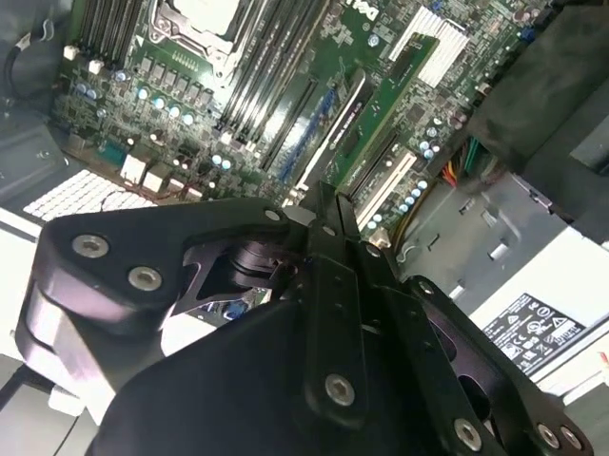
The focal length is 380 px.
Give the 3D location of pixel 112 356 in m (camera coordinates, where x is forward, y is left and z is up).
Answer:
(0.067, 0.034, -0.024)

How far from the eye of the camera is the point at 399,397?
0.255 feet

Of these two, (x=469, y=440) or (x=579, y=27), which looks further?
(x=579, y=27)

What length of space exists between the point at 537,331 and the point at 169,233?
0.233 metres

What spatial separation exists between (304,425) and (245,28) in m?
0.292

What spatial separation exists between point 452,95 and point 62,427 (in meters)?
1.813

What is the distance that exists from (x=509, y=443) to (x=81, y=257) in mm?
100

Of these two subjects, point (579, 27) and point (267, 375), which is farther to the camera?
point (579, 27)

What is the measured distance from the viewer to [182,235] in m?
0.089

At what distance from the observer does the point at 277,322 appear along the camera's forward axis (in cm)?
8.3

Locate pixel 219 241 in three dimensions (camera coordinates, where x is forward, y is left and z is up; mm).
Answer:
(98, 22, -4)

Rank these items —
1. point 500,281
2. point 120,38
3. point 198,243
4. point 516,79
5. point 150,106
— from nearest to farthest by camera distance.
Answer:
point 198,243 → point 500,281 → point 516,79 → point 120,38 → point 150,106

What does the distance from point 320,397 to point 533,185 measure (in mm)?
201

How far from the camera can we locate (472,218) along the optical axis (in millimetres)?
272

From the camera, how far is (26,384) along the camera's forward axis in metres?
1.356

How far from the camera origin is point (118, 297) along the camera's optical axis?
0.067 meters

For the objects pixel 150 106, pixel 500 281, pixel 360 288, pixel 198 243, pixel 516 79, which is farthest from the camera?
pixel 150 106

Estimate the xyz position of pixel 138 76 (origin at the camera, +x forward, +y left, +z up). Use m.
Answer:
(0.310, 0.136, 0.123)

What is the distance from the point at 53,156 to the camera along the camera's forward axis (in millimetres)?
289

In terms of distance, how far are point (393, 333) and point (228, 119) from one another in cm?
27.2

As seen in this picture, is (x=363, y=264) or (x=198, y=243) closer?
(x=198, y=243)

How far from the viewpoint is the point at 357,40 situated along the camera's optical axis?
0.287 meters

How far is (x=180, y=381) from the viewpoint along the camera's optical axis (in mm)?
61
